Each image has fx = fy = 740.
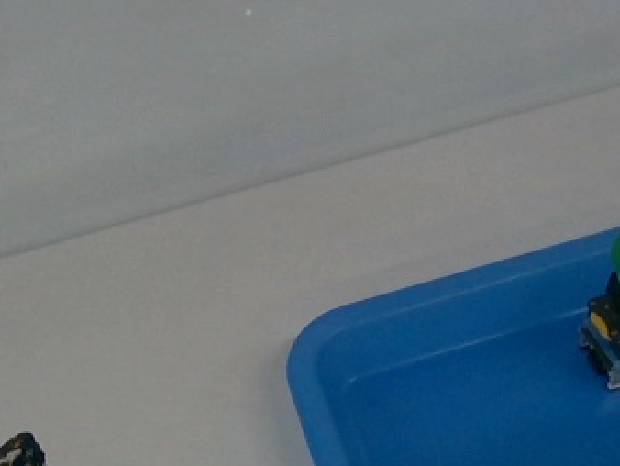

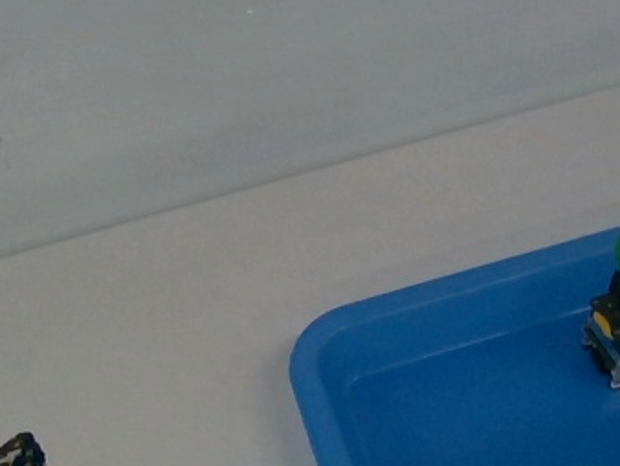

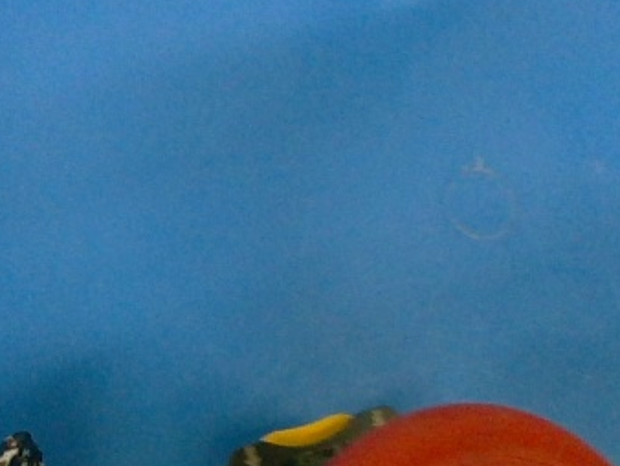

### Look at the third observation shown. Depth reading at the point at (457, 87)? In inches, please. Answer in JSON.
{"result_in": 6.6}

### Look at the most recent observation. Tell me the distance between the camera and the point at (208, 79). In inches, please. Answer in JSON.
{"result_in": 6.1}

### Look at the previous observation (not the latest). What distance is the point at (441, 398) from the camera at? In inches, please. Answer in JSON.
{"result_in": 13.9}

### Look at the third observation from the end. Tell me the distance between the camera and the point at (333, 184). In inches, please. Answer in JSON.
{"result_in": 19.4}

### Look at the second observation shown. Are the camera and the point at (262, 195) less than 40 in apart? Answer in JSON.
{"result": true}

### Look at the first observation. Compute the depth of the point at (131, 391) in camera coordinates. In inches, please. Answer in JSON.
{"result_in": 15.0}

